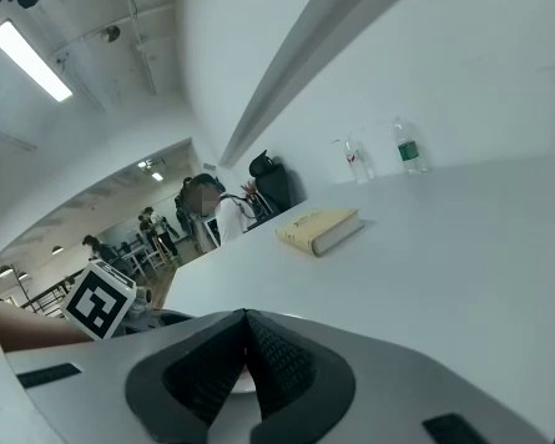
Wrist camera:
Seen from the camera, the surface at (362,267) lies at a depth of 0.31 m.
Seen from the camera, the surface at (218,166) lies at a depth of 2.84 m.
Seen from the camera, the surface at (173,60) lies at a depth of 1.89 m.
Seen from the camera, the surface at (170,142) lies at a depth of 2.51 m.
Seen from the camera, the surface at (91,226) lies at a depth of 3.21 m.
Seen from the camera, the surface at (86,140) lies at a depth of 1.93 m.
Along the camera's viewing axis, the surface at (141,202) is 3.74 m out.
